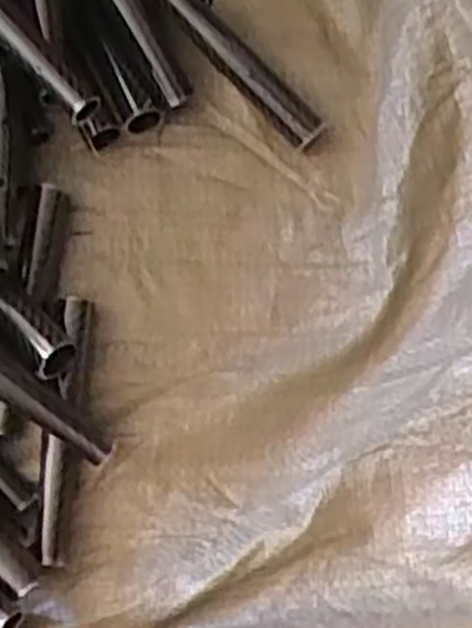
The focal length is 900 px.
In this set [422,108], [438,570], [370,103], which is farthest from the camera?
[370,103]

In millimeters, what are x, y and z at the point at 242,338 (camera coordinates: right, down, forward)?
(4, 15, 534)

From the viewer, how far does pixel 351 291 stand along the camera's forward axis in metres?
0.532

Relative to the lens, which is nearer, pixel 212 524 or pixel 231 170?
pixel 212 524

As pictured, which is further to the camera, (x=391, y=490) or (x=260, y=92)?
(x=260, y=92)

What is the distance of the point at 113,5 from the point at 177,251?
15.2cm

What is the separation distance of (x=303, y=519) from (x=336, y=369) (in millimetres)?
92

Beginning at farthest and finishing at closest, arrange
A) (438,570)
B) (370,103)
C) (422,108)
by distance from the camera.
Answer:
(370,103)
(422,108)
(438,570)

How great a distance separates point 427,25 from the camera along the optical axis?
515 mm

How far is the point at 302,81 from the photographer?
1.859ft

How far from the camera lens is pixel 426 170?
1.710ft

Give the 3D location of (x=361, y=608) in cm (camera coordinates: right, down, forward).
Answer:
(6.4, 15.0, 46.2)

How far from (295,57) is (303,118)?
0.150ft

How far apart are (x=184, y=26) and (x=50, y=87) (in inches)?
3.91

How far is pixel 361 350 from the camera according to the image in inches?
20.53

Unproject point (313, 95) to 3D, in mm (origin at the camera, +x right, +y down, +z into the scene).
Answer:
(48, -137, 566)

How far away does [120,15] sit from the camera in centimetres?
54.0

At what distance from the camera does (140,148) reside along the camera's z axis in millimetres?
562

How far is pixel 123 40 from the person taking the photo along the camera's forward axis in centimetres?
54.5

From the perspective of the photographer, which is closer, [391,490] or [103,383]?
[391,490]

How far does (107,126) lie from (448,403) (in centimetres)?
25.5

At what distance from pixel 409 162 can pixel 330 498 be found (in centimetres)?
19.5

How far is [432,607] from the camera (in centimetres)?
44.6
